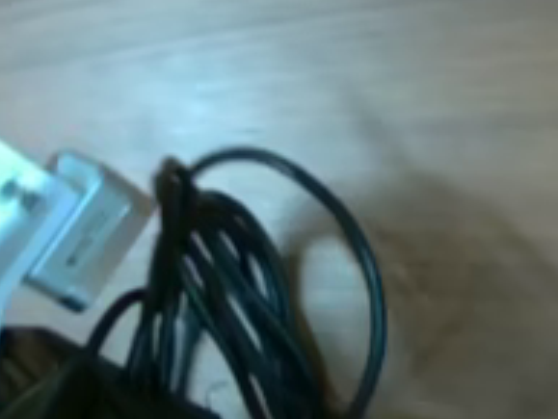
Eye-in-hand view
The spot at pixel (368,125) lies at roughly 0.421 m from the camera.
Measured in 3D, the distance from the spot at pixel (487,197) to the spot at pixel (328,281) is 0.082 m.
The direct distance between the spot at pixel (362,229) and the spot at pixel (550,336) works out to 0.094 m.
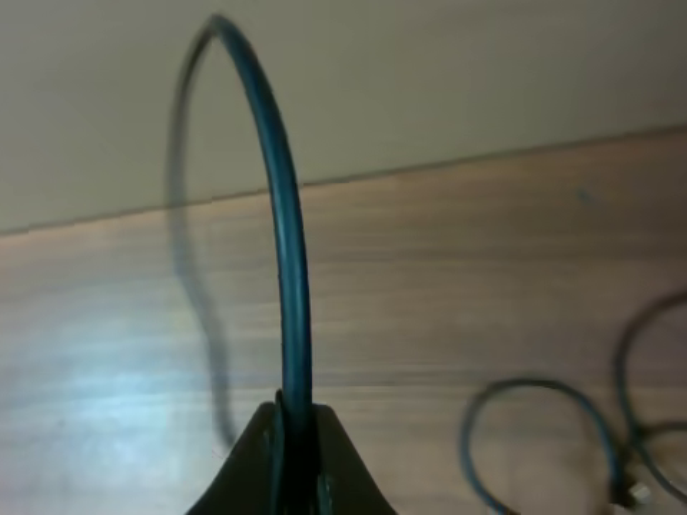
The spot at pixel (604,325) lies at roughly 0.444 m from the camera.
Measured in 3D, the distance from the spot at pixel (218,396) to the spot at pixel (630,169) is 0.482 m.
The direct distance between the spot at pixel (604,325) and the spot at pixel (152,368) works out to 0.457 m.
